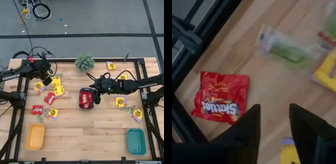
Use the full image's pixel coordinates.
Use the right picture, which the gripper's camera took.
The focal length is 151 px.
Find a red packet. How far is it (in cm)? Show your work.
Position in the image: (221, 97)
Endpoints: (216, 121), (225, 75)
Apparent size = sqrt((225 - 216)^2 + (121 - 75)^2) = 47 px
Physical size: about 6.6 cm
Depth = focal length * physical size / apparent size = 151 * 6.6 / 47 = 21.2 cm
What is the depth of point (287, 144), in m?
0.179
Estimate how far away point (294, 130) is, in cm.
9.1
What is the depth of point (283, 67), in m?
0.182
